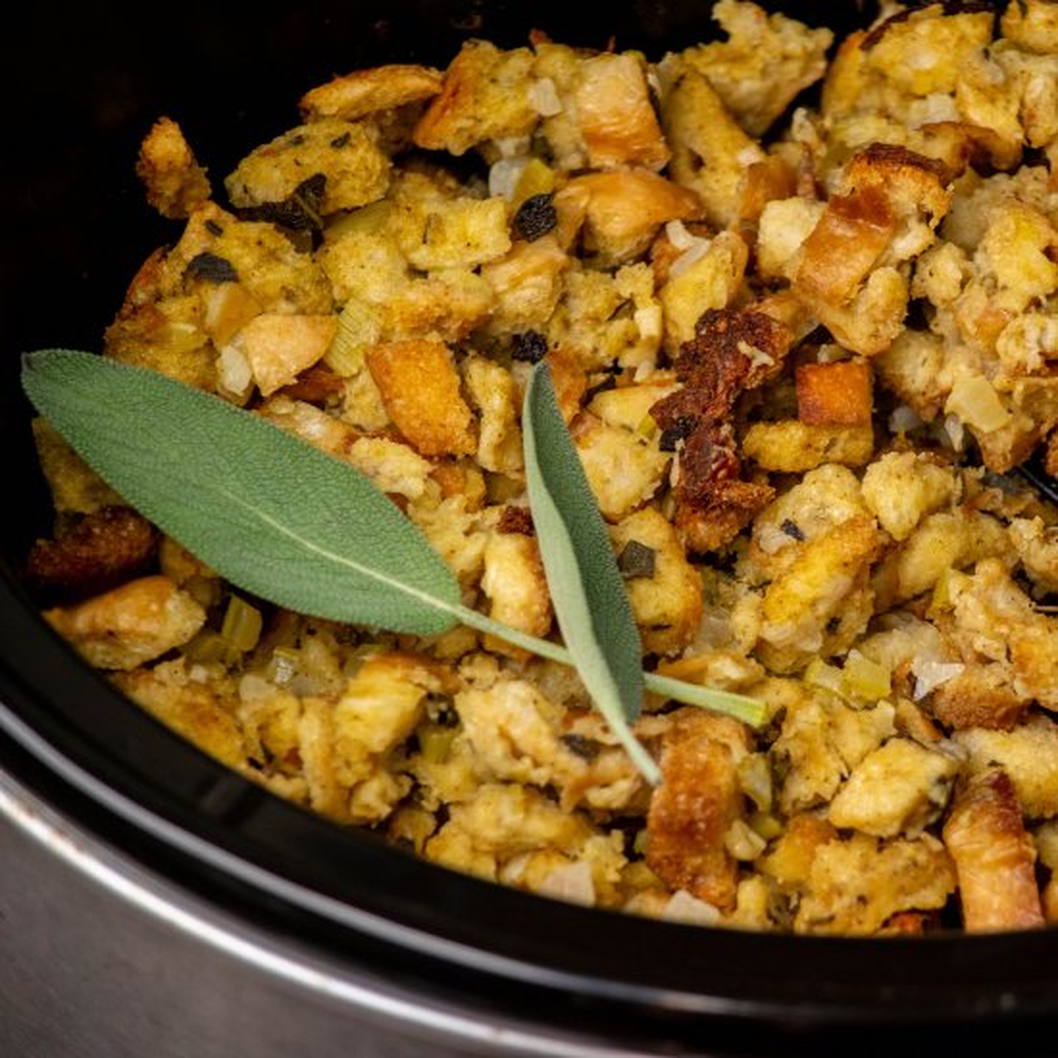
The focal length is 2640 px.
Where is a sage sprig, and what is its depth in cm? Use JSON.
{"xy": [304, 518], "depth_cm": 34.1}
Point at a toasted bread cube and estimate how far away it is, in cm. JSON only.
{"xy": [697, 806], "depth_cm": 33.0}
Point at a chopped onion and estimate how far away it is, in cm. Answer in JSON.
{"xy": [689, 910], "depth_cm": 32.9}
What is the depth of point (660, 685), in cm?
33.8
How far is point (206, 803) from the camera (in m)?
0.292
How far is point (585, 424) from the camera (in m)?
0.374
